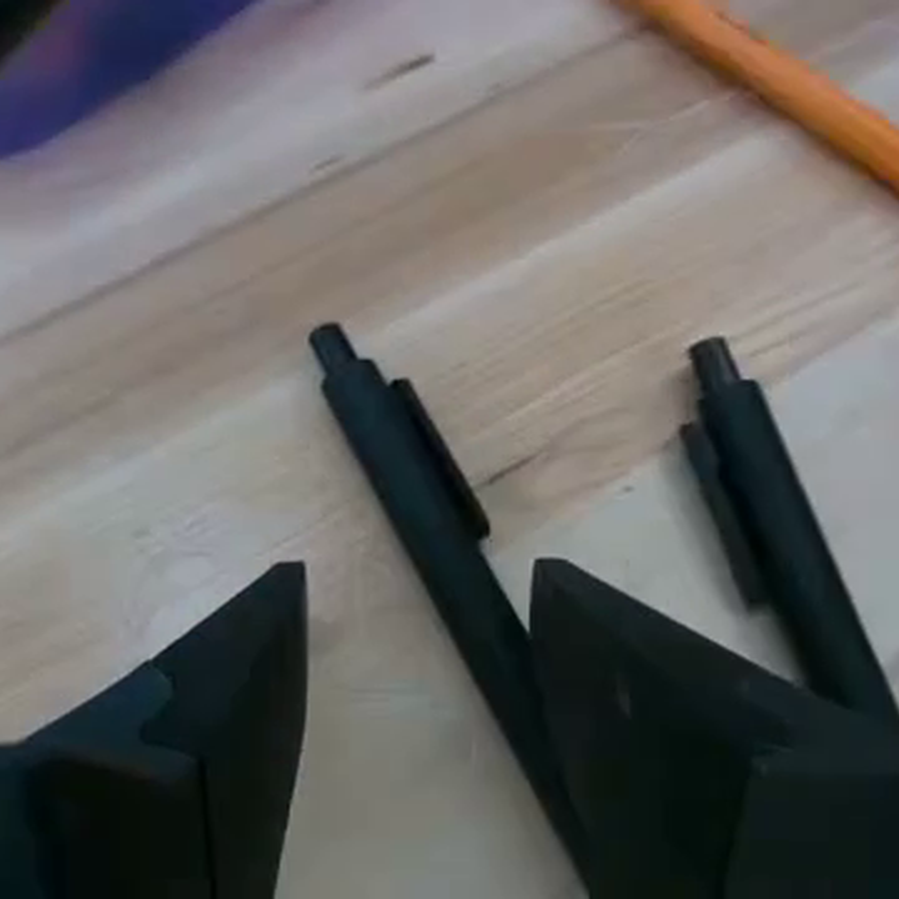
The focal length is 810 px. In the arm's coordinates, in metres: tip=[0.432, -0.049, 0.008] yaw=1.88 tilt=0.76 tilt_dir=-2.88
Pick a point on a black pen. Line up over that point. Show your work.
Black pen: at (780, 558)
Going straight down, the gripper lands at: (416, 626)
Offset right in the image ≈ 0.056 m
Offset up in the image ≈ 0.010 m
Image right, in the arm's axes = (cos(yaw), sin(yaw)) = (cos(1.88), sin(1.88)) = (-0.304, 0.953)
Image up, in the arm's axes = (-sin(yaw), cos(yaw)) = (-0.953, -0.304)
Move = offset right * image right + offset up * image up = 0.056 * (-0.304, 0.953) + 0.010 * (-0.953, -0.304) = (-0.027, 0.050) m
Goal = tip + move = (0.432, -0.049) + (-0.027, 0.050) = (0.405, 0.001) m
Length of the move = sqrt((-0.027)^2 + 0.050^2) = 0.057 m
Lined up before the move (within 0.02 m)? 0.057 >= 0.02, so no
